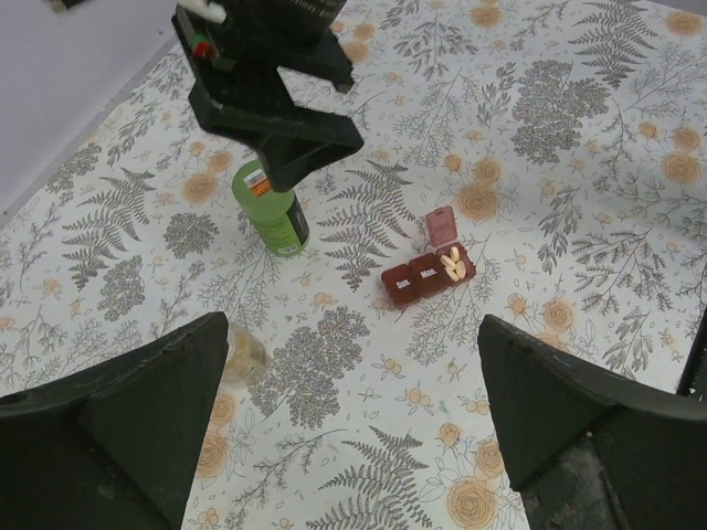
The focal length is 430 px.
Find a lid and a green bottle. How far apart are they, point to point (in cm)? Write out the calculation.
Lid: at (440, 220), depth ≈ 40.7 cm
Green bottle: at (276, 214), depth ≈ 37.7 cm
Difference across the image ≈ 14.9 cm
Depth difference = 40.7 - 37.7 = 3.0 cm
Total distance = √(difference across the image² + depth difference²) = √(14.9² + 3.0²) = 15.2 cm
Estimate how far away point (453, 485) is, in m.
0.365
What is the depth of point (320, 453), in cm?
38.4
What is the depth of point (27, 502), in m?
0.063
